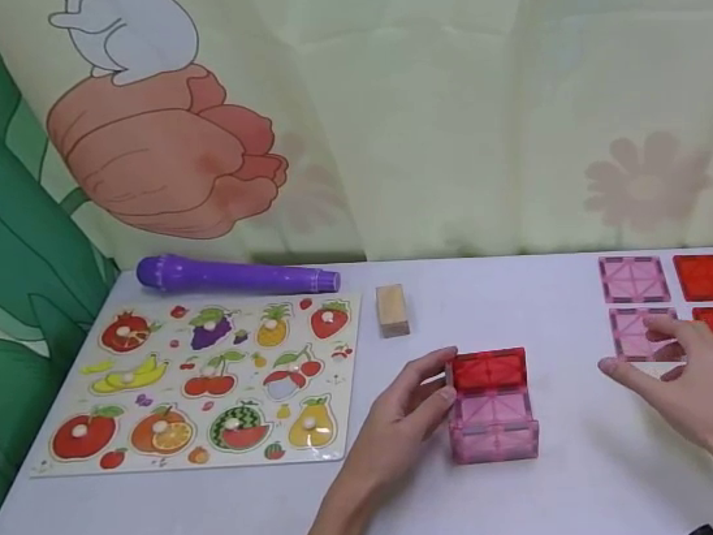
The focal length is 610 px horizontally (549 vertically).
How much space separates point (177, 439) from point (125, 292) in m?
0.251

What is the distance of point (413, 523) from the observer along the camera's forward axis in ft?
1.771

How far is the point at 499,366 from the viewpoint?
58.5cm

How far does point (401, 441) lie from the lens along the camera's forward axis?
1.653 ft

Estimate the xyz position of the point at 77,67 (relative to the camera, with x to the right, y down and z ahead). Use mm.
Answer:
(-238, -194, 598)

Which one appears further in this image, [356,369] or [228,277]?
[228,277]

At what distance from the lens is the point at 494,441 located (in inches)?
21.34

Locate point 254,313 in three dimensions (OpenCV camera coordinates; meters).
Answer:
(-0.114, 0.059, 0.747)

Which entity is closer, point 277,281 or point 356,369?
point 356,369

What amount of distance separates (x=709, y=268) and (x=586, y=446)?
304mm

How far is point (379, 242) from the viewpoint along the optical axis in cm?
76.1

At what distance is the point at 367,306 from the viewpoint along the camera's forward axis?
0.723 m

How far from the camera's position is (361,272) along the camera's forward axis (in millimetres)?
763

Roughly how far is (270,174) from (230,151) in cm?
4.9

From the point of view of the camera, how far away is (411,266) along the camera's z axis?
76.0 cm

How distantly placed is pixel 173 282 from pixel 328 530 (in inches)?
15.86

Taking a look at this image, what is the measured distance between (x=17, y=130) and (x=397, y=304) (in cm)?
43.9

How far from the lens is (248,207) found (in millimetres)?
766

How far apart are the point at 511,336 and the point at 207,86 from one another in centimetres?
42.1

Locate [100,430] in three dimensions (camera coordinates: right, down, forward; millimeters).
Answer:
(-248, 180, 672)
